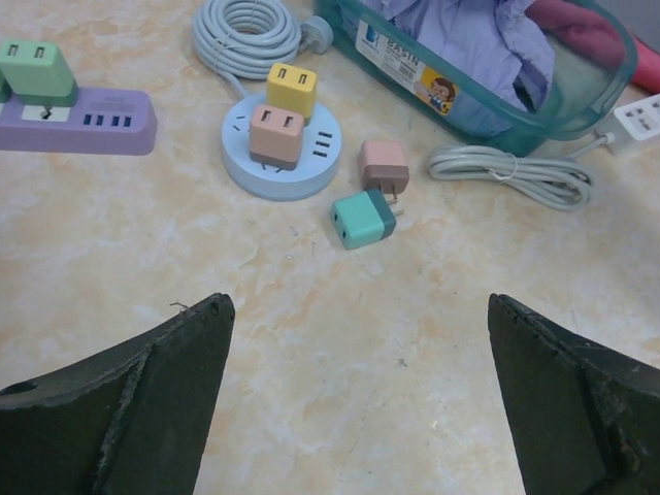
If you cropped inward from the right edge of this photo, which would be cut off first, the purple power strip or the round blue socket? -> the round blue socket
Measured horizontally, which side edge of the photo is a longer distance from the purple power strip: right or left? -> right
